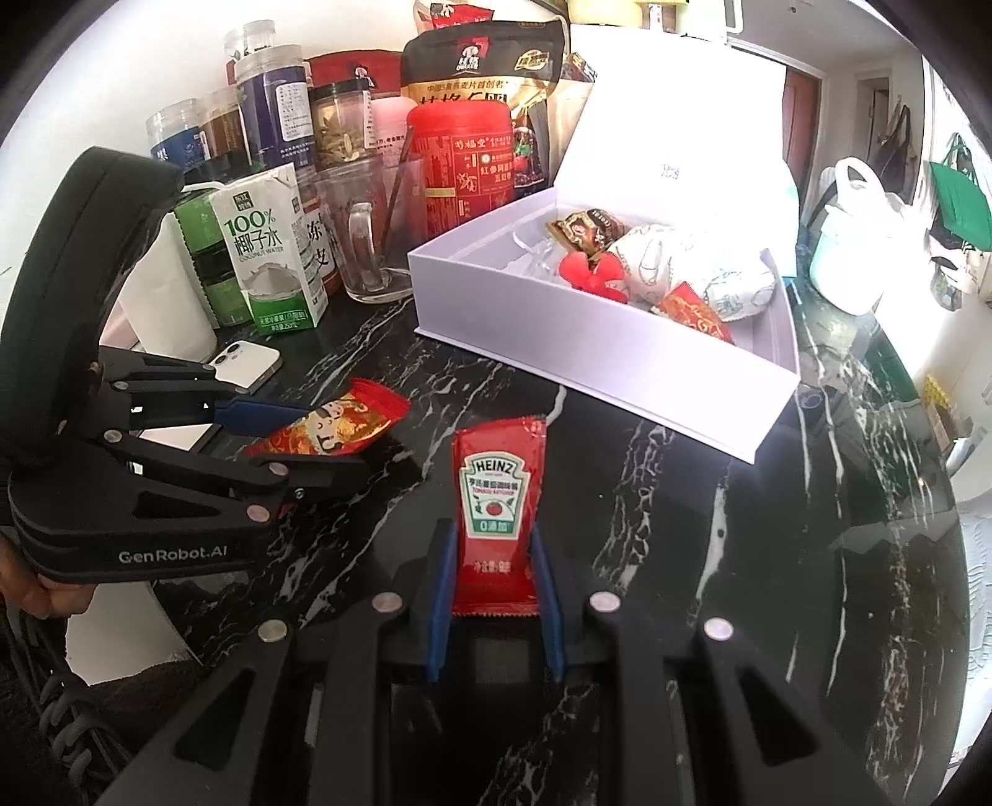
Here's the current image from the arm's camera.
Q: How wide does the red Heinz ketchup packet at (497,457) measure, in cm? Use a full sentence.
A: Side to side, the width of the red Heinz ketchup packet at (497,457) is about 2.5 centimetres.
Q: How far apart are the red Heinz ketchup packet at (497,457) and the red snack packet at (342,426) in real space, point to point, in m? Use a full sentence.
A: The distance of the red Heinz ketchup packet at (497,457) from the red snack packet at (342,426) is about 0.074 metres.
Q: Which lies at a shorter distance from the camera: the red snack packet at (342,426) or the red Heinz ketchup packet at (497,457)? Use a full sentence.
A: From the camera's viewpoint, the closer of the red snack packet at (342,426) and the red Heinz ketchup packet at (497,457) is the red Heinz ketchup packet.
